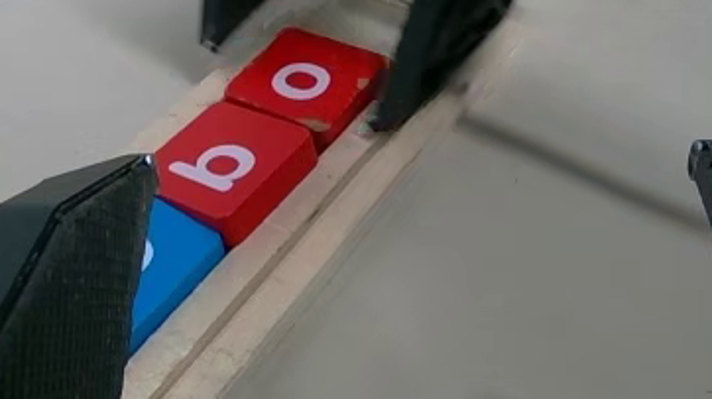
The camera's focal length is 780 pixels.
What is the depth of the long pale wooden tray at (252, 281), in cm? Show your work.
Real span ≈ 1.9 cm
Endpoints: (225, 259), (293, 315)
Span in pixels = sqrt((293 - 225)^2 + (315 - 259)^2) = 88 px
Distance = focal length * real span / span in pixels = 780 * 1.9 / 88 = 16.8 cm
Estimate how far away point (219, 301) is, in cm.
15.2
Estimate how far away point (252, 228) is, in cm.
16.4
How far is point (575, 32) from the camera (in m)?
0.218
